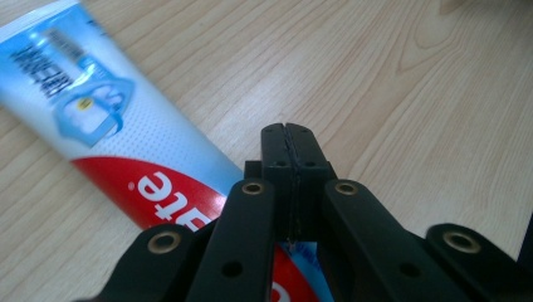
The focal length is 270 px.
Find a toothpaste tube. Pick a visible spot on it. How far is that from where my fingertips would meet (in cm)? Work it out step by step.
Where the fingertips would meet: at (290, 156), depth ~ 11.2 cm
Toothpaste tube: at (81, 95), depth ~ 10.3 cm
Forward = object depth - fingertip depth = 10.3 - 11.2 = -0.9 cm
Right of the fingertips ~ -8.1 cm
Down from the fingertips ~ -2.3 cm
Straight-line distance = sqrt(forward**2 + right**2 + down**2) = sqrt((-0.9)**2 + (-8.1)**2 + (-2.3)**2) = 8.5 cm
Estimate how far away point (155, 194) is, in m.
0.09
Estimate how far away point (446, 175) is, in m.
0.14
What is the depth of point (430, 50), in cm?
17.7
